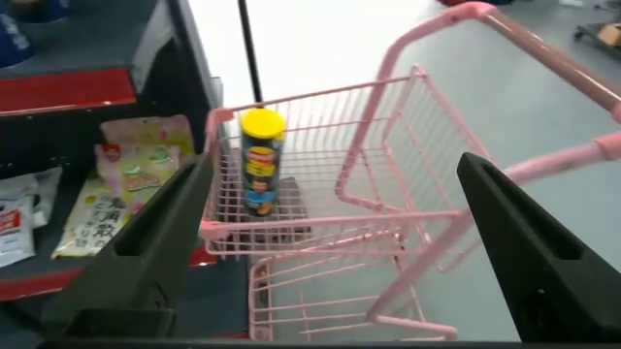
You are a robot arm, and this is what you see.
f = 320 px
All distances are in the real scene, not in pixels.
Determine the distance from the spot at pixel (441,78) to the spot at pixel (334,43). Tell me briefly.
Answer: They're about 2.8 ft apart.
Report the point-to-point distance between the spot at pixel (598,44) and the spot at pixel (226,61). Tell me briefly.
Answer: Somewhere around 8.5 ft.
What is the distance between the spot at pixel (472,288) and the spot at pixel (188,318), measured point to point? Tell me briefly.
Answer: Close to 3.2 ft.
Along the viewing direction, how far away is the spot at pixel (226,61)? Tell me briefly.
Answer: About 7.0 ft.
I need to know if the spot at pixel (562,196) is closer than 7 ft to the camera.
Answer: yes
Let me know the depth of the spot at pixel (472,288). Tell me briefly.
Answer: It's 3.8 ft away.
